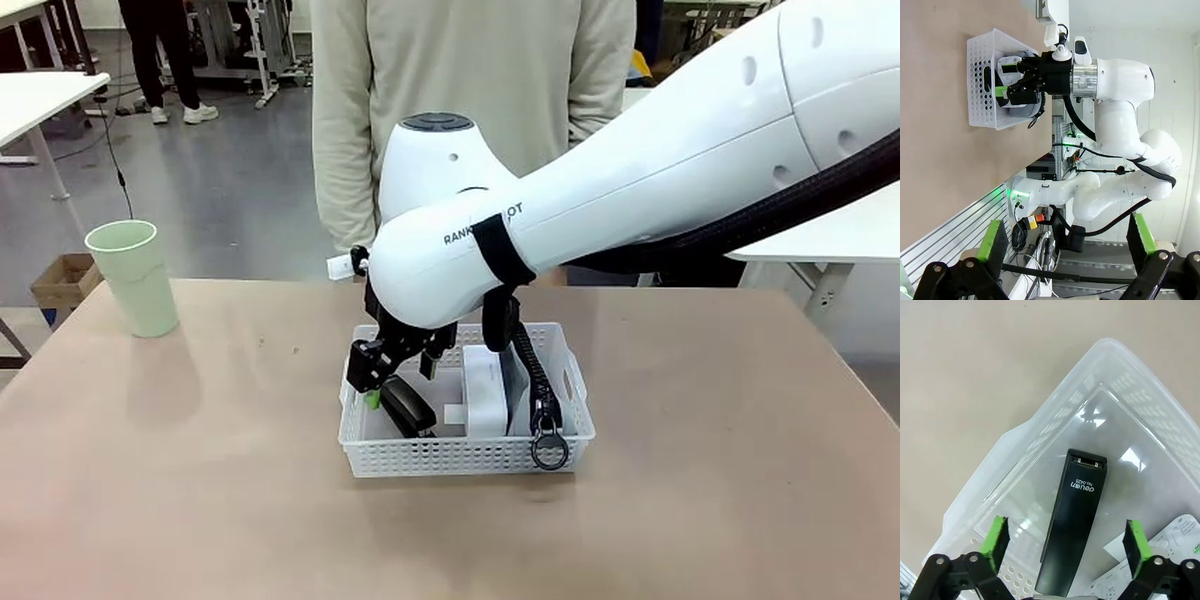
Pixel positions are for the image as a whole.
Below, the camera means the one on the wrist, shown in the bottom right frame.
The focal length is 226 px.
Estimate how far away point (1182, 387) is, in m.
0.16
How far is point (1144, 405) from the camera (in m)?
0.17
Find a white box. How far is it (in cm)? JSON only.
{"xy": [1178, 547], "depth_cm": 15.2}
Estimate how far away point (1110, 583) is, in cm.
20.0
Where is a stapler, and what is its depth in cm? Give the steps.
Position in the image: (1075, 513)
Edges: (1050, 519), (1090, 529)
Size in the image = sqrt((1090 - 1050)**2 + (529 - 519)**2) = 41 px
Actual size ~ 3.3 cm
Distance = focal length * actual size / size in the image = 226 * 3.3 / 41 = 18.2 cm
